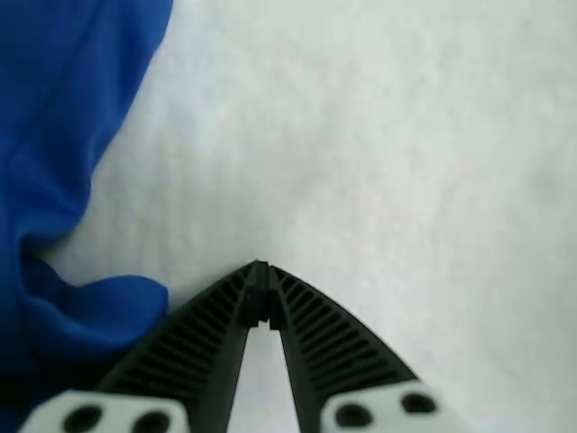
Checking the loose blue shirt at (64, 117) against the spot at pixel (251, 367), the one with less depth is the loose blue shirt at (64, 117).
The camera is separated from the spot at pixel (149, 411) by 7.1 cm.
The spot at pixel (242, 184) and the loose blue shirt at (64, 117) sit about 5.0 cm from each other.
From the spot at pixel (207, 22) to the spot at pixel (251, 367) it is 10.7 cm.
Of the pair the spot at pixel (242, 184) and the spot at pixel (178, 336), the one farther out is the spot at pixel (242, 184).
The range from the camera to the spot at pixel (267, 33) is 11.9 cm.
